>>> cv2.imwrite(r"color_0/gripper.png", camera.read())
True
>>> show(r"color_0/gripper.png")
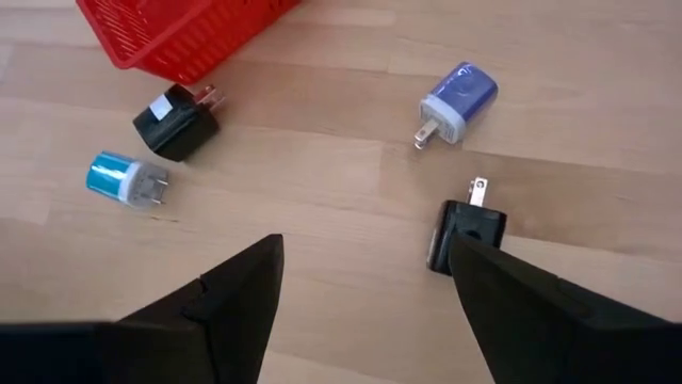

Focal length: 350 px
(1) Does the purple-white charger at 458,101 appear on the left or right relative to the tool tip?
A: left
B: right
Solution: B
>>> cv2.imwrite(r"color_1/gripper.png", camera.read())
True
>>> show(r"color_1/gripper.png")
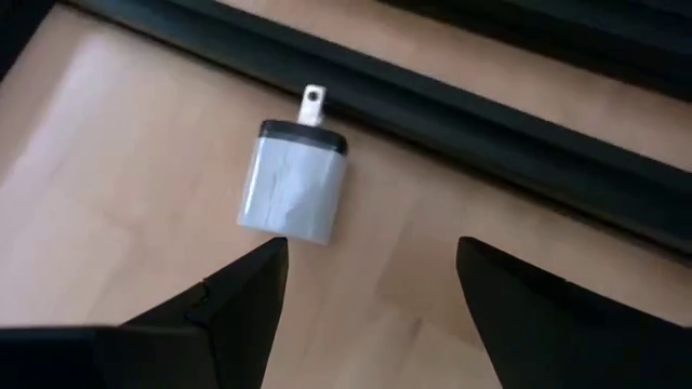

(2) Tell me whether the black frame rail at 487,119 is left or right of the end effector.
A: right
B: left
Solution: A
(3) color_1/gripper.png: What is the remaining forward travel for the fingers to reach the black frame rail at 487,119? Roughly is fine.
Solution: 22 mm.
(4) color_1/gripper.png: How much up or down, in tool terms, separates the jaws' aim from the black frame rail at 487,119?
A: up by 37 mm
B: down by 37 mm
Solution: A
